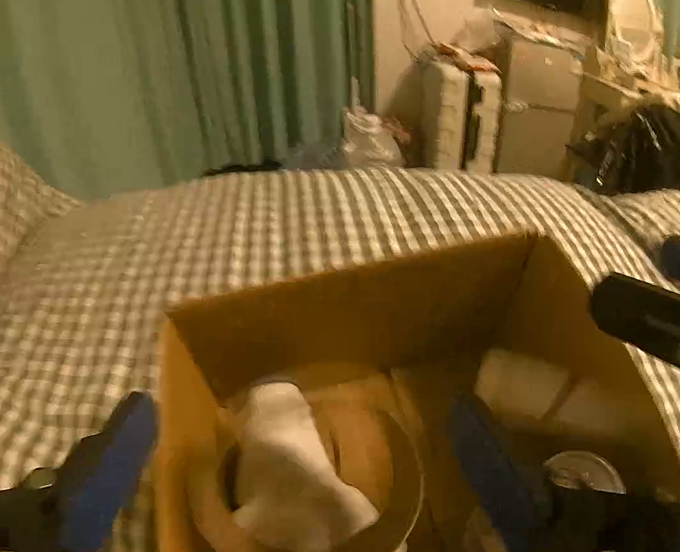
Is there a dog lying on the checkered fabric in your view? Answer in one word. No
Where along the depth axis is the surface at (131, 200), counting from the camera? It's about 18.9 inches away.
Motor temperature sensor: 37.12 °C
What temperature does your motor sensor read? My motor temperature sensor reads 37.12 °C.
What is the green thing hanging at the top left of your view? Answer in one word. Curtain
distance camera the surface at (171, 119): The surface at (171, 119) sits about 58.9 inches away.
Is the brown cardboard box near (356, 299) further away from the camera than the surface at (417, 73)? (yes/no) no
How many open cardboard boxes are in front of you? There is one open cardboard box.
